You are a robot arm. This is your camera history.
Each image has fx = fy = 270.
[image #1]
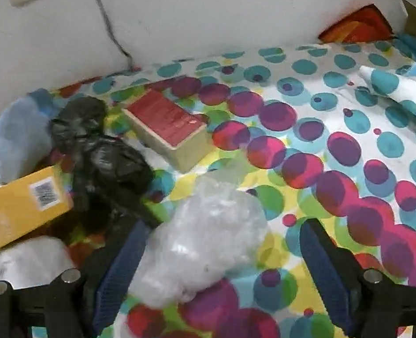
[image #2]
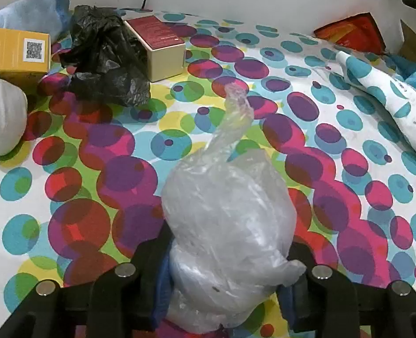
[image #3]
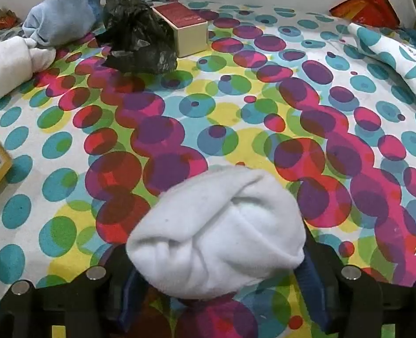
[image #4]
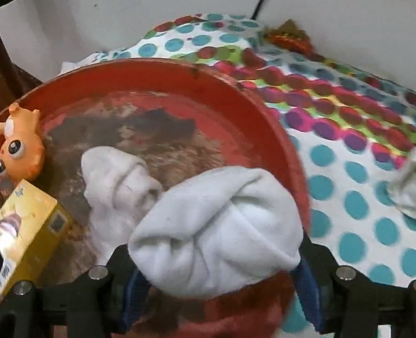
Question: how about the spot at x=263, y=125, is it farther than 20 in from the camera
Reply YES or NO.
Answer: NO.

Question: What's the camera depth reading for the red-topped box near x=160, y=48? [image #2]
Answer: Its depth is about 6.8 in.

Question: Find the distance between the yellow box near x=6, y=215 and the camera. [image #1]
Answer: 4.6 in from the camera.

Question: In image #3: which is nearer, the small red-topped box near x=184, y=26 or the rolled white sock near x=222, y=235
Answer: The rolled white sock sits closer.

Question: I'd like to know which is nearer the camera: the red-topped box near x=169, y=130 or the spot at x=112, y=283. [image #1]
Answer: The spot at x=112, y=283 sits closer.

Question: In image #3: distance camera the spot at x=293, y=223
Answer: It's about 3.3 in away.

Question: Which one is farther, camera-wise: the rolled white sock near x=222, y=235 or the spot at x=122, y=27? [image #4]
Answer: The spot at x=122, y=27 is deeper.

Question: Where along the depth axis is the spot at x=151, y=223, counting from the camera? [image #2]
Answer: Roughly 5.1 in from the viewpoint.

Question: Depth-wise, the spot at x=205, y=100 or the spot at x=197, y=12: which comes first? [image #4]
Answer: It looks like the spot at x=205, y=100 is nearer.

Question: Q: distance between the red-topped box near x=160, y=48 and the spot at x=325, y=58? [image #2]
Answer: My estimate is 6.7 in.

